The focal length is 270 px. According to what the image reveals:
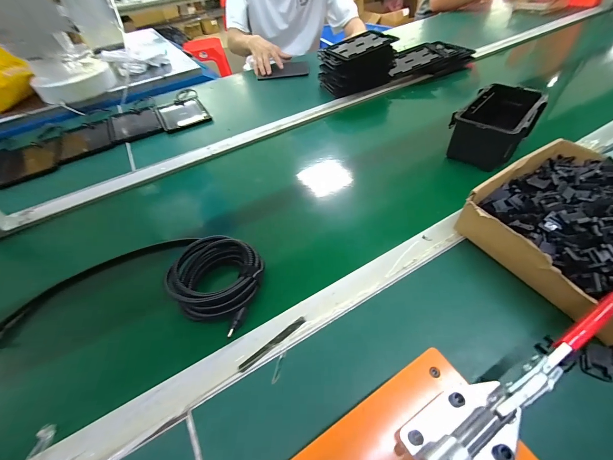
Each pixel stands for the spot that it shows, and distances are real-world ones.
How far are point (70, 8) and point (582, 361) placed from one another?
138.5 centimetres

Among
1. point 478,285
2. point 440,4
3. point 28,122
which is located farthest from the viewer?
point 440,4

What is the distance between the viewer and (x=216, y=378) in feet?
0.966

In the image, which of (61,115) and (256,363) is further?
(61,115)

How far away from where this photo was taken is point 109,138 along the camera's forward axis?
611 mm

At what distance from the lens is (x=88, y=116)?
27.55 inches

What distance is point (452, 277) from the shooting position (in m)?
0.348

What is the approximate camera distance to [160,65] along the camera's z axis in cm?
86.9

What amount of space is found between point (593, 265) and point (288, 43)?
3.974 ft

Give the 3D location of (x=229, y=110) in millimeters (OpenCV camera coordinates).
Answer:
(-210, -325, 726)

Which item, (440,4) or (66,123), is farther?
(440,4)

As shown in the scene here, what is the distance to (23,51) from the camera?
2.230 ft

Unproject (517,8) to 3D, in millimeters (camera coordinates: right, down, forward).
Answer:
(786, -825, 993)

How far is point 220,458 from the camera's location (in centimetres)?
24.8

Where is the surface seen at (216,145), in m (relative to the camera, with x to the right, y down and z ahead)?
(-0.197, -0.186, 0.586)

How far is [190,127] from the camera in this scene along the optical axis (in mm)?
661

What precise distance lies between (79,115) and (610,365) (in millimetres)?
1102

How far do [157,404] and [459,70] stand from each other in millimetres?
1000

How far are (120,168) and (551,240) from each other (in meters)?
0.747

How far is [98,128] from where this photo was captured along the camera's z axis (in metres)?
0.654

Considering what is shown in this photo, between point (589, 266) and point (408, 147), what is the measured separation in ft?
2.276

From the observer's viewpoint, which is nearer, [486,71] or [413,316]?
[413,316]

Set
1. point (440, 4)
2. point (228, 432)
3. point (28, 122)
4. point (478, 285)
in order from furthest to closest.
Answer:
point (440, 4)
point (28, 122)
point (478, 285)
point (228, 432)
